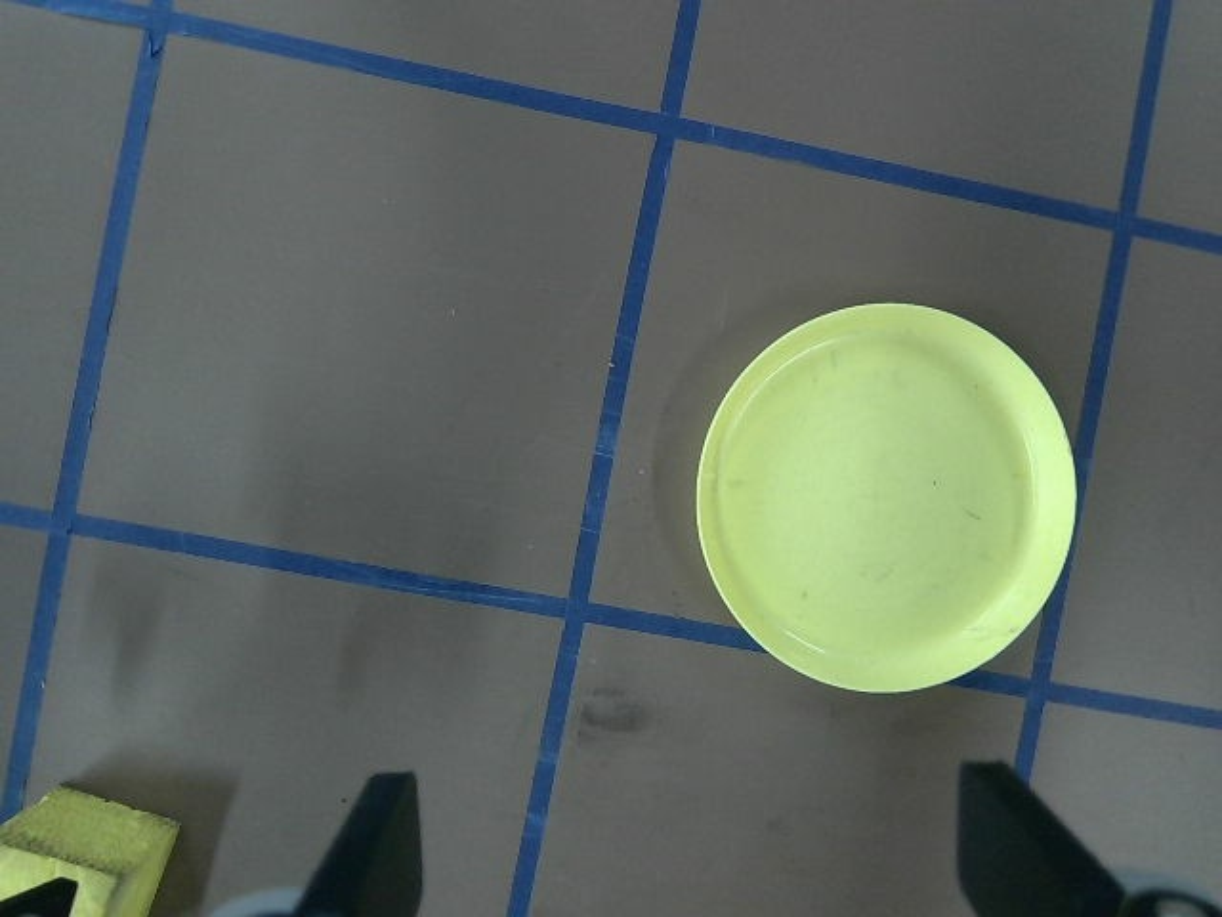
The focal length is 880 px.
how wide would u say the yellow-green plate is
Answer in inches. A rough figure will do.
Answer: 7
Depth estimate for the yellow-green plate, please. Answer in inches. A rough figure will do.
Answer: 17
